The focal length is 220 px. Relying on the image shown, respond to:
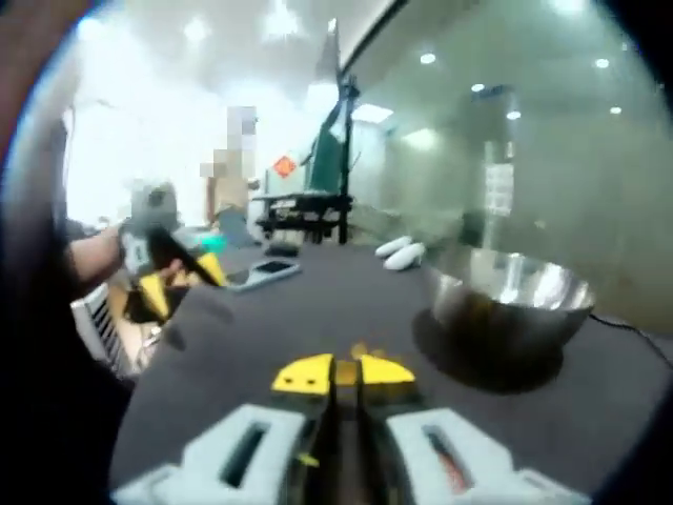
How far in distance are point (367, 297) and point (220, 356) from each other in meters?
0.226

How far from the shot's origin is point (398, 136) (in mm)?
966

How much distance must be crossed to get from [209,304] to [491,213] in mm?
698

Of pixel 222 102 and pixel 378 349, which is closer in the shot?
pixel 378 349

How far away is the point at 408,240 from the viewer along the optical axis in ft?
1.971

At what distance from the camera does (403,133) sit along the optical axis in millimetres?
921

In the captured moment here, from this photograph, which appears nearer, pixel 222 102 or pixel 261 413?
pixel 261 413

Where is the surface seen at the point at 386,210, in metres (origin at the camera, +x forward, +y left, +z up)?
(1.156, -0.214, 0.234)

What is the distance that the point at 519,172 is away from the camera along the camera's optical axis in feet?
1.353

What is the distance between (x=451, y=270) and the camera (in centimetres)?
24.6

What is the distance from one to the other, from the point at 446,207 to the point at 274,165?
335.8cm

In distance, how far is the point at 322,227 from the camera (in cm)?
178.5

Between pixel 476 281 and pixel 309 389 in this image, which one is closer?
pixel 309 389

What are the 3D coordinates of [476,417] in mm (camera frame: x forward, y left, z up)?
(109, -97, -121)

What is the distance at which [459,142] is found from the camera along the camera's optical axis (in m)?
0.608

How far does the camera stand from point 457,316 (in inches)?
5.88

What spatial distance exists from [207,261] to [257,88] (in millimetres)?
3409
